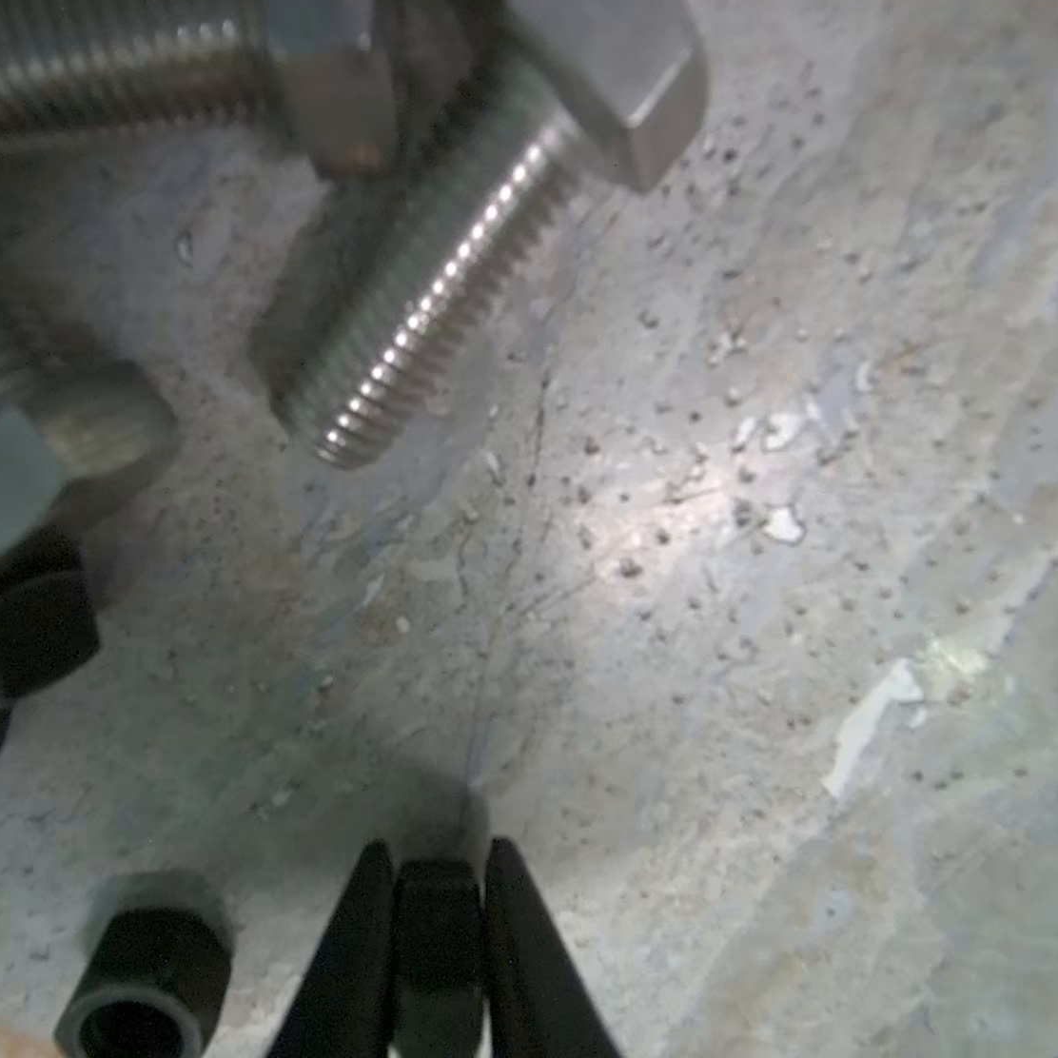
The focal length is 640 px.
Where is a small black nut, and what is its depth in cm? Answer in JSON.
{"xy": [125, 1000], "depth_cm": 9.4}
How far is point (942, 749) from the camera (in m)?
0.099
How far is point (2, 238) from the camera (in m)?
0.073
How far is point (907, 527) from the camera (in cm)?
8.9
